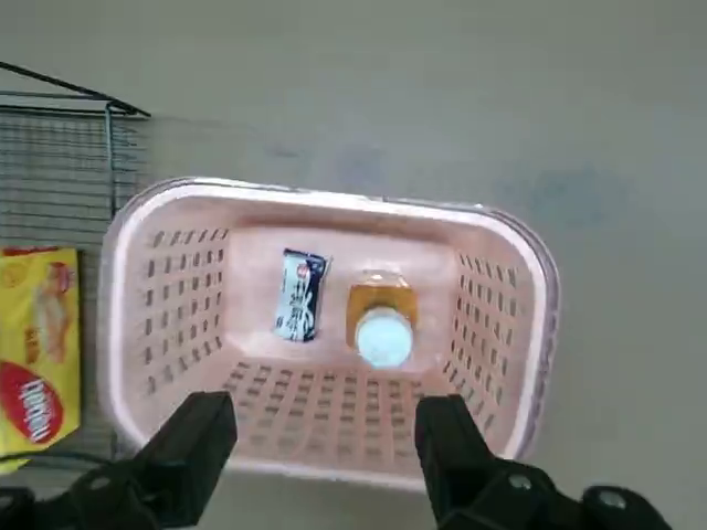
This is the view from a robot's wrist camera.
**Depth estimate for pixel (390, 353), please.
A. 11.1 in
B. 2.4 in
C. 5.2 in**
A

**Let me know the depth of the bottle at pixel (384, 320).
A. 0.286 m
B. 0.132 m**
A

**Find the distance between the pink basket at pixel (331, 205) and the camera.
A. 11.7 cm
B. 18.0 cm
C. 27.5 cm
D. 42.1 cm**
C

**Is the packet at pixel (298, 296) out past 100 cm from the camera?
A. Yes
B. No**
B

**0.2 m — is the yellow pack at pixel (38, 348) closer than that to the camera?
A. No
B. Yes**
A

